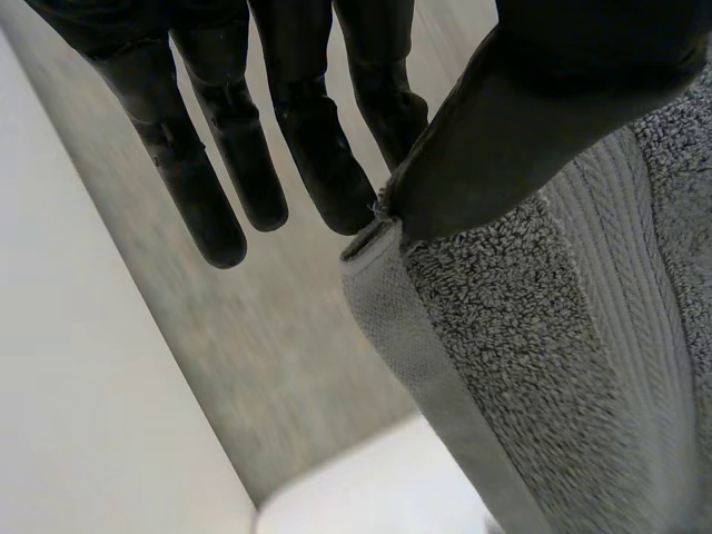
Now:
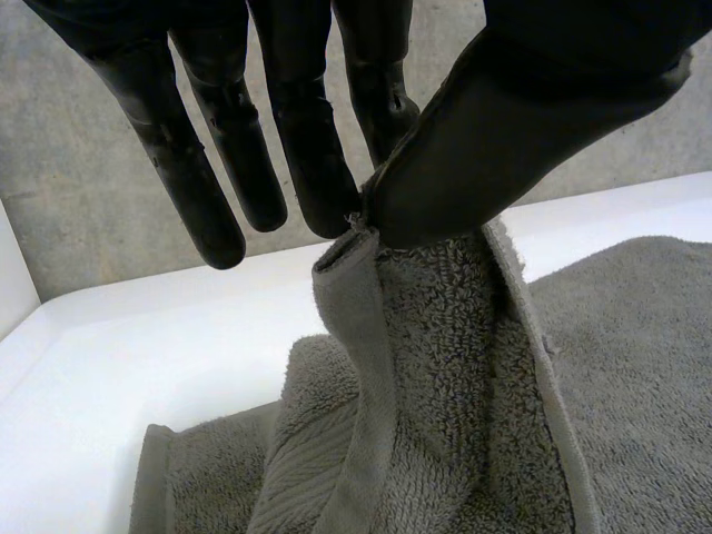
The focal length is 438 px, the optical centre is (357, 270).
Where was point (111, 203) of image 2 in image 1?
[292, 401]
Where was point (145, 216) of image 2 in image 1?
[322, 404]
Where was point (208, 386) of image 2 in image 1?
out of view
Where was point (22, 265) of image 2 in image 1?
[237, 479]
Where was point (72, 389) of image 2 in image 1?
out of view
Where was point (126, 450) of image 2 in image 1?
out of view
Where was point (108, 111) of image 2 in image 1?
[274, 326]
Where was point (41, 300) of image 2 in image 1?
[256, 507]
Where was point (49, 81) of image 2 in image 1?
[227, 318]
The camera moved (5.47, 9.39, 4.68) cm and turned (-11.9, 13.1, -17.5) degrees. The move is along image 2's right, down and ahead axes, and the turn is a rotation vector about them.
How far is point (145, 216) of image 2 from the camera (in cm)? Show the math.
In image 1: (322, 404)
Lens distortion: small
With the camera's turn undone = (322, 404) rotated by (11.9, -13.1, 17.5) degrees = (196, 282)
Disparity in y = 282 - 216 = 66 px
Pixels from centre = 282 - 270 = 12 px
Depth = (focal length * move down - pixels from centre * move ahead) / disparity = (438 * 9.39 - 12 * 4.68) / 66 = (4112.82 - 56.16) / 66 = 4056.66 / 66 = 61.5 cm
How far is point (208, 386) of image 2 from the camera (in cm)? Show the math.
In image 1: out of view, so can't triangulate
Depth by eye ≈ 33.0 cm
